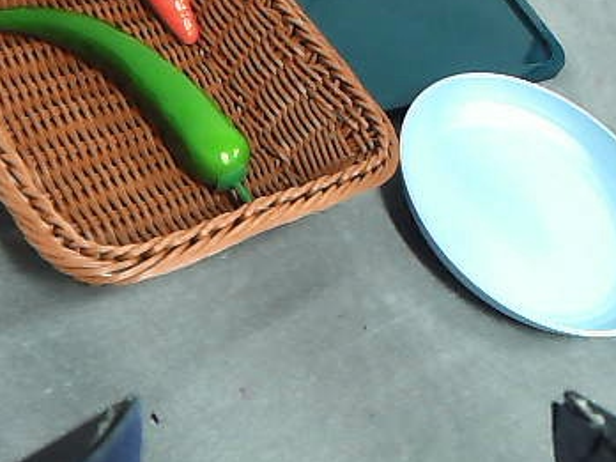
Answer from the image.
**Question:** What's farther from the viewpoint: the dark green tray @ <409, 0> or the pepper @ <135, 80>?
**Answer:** the dark green tray

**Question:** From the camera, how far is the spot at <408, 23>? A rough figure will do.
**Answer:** about 58 cm

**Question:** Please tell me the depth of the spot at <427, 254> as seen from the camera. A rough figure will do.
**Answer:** about 47 cm

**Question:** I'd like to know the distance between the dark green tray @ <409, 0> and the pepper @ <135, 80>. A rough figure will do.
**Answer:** about 26 cm

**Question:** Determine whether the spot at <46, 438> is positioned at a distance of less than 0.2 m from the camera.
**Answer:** no

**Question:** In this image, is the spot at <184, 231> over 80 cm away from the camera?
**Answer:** no

